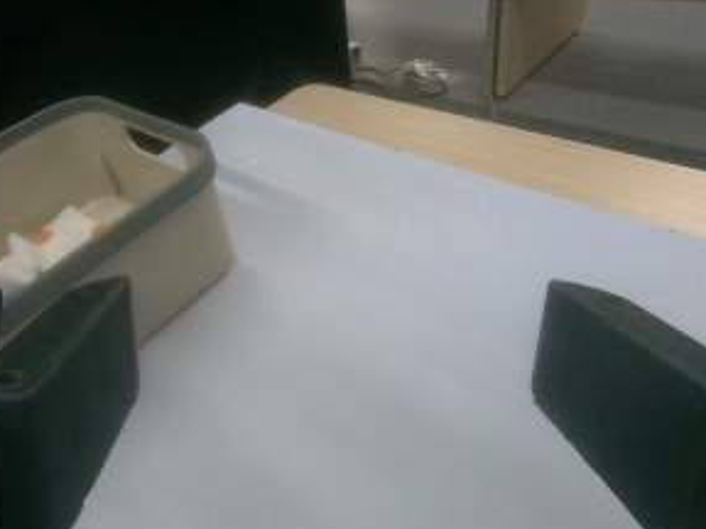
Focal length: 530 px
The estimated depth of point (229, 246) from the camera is 35.6 centimetres.
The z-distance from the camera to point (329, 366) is 29.9 centimetres.
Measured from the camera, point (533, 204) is 38.0 centimetres away.
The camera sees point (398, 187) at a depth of 41.2 centimetres.
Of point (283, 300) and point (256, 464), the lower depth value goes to point (256, 464).
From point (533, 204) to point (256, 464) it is 25.1 centimetres.
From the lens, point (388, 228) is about 37.7 centimetres away.
